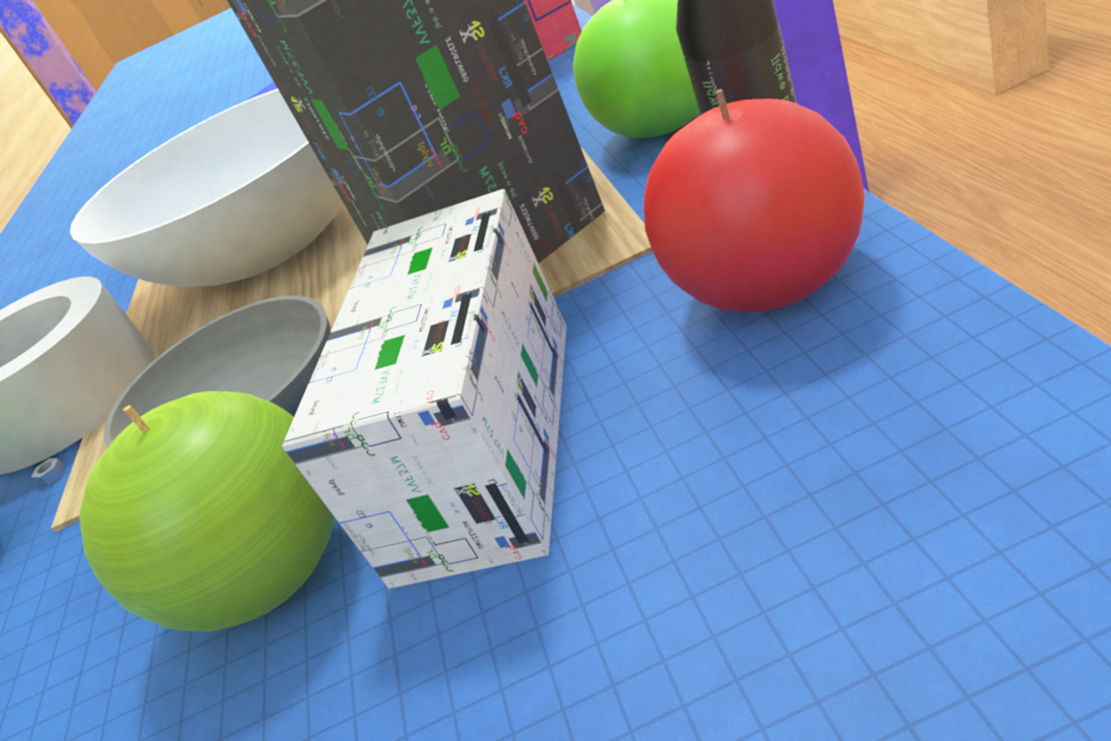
Q: Depth of the box seen at (439, 398) from the viewer?
A: about 25.6 centimetres
Q: Range to the surface at (558, 374)?
A: about 36.0 centimetres
Q: Depth to the bowl seen at (226, 224), please.
A: about 49.1 centimetres
Q: Depth ordering question: the nut seen at (49, 472) in front of the surface at (384, 92) relative to the camera?
A: no
